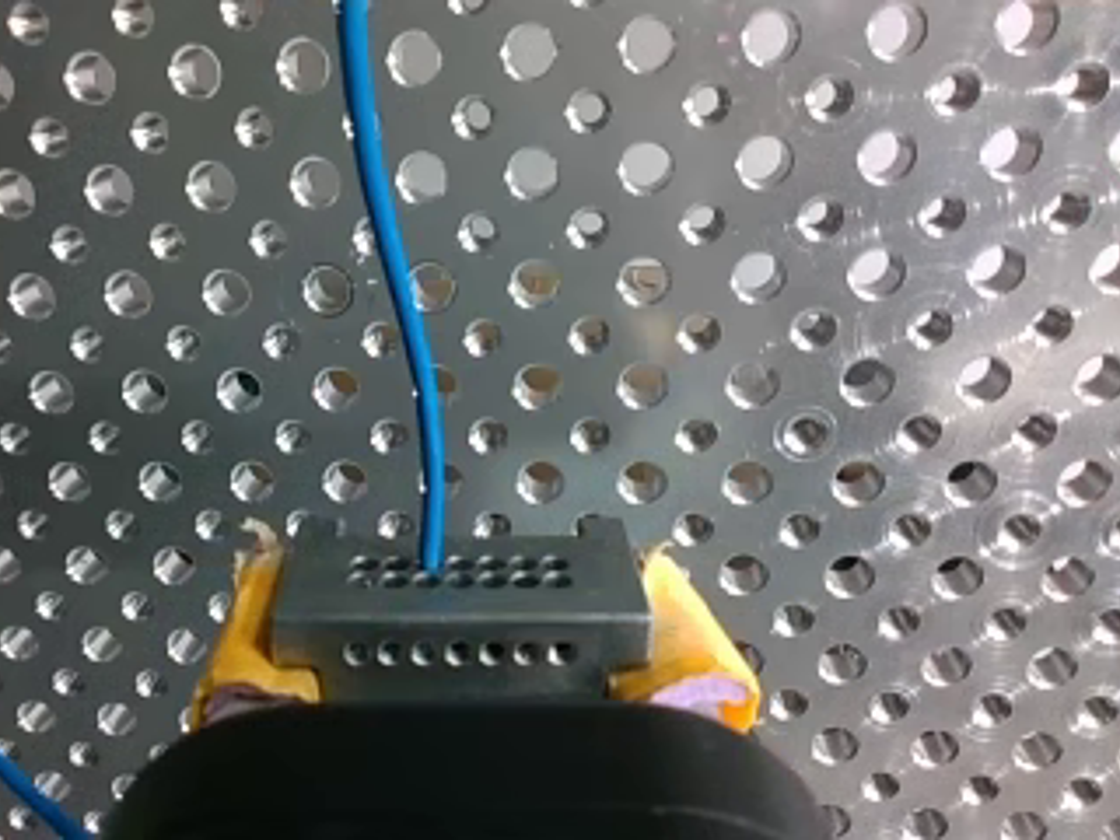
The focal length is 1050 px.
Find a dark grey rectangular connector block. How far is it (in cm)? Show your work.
Pixel: (512, 628)
Opposite edges: (274, 613), (645, 608)
Apparent size = √((645 − 274)² + (613 − 608)²) = 371 px
Actual size ≈ 4.2 cm
Depth = focal length × actual size / apparent size = 1050 × 4.2 / 371 = 11.9 cm
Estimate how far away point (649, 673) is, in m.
0.117
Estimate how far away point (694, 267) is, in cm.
19.2
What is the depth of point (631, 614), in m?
0.116
